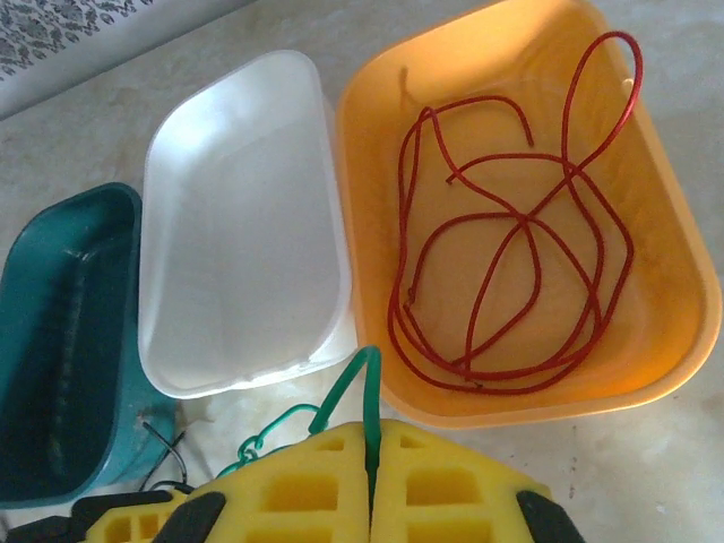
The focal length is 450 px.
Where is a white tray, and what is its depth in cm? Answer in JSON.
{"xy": [239, 226], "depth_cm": 38.0}
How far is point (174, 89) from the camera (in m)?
0.487
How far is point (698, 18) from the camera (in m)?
0.284
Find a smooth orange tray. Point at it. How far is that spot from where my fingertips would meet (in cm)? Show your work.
Where the fingertips would meet: pixel (365, 444), depth ≈ 9.3 cm
Smooth orange tray: pixel (668, 341), depth ≈ 21.1 cm
Ahead = object depth - fingertip depth = 21.1 - 9.3 = 11.8 cm
Right of the fingertips ≈ 14.6 cm
Down from the fingertips ≈ -0.4 cm
Total distance = sqrt(ahead^2 + right^2 + down^2) = sqrt(11.8^2 + 14.6^2 + (-0.4)^2) = 18.8 cm
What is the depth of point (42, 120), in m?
0.587
